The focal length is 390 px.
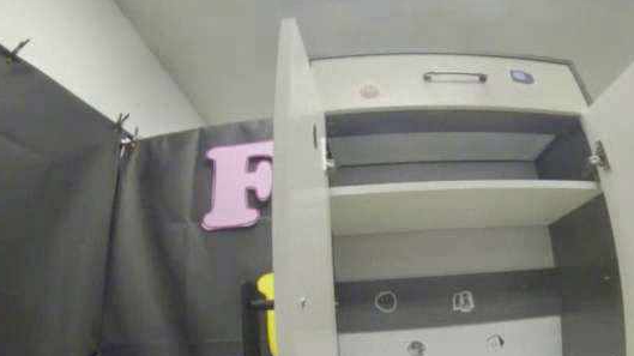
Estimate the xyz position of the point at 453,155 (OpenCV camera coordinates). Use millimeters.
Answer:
(120, -28, 329)

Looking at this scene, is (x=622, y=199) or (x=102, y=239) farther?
(x=102, y=239)

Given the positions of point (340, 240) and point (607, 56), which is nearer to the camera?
point (340, 240)

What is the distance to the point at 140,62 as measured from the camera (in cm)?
87.5

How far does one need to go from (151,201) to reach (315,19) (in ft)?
2.312

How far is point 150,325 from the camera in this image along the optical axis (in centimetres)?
37.3

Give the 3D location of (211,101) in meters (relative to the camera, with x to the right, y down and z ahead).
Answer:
(-0.329, -0.290, 1.176)

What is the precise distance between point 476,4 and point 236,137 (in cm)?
76.0

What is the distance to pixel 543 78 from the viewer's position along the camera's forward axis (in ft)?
0.825

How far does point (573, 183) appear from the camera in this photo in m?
0.218

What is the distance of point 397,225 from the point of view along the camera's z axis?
297 millimetres

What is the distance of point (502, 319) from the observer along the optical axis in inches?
10.86

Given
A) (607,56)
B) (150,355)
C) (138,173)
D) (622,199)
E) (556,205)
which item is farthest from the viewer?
(607,56)

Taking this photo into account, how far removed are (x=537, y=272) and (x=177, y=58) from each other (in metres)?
1.020

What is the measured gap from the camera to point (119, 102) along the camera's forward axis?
77.9cm

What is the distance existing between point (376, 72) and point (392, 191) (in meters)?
0.109

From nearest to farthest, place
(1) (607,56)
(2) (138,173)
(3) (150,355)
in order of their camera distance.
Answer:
(3) (150,355), (2) (138,173), (1) (607,56)

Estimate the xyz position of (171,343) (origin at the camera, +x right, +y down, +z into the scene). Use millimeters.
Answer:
(-166, 196, 366)

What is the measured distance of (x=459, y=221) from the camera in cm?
28.9

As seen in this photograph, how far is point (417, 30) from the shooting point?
37.07 inches

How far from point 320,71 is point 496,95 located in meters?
0.128

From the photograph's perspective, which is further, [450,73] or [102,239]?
[102,239]

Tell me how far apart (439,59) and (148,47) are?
2.903ft
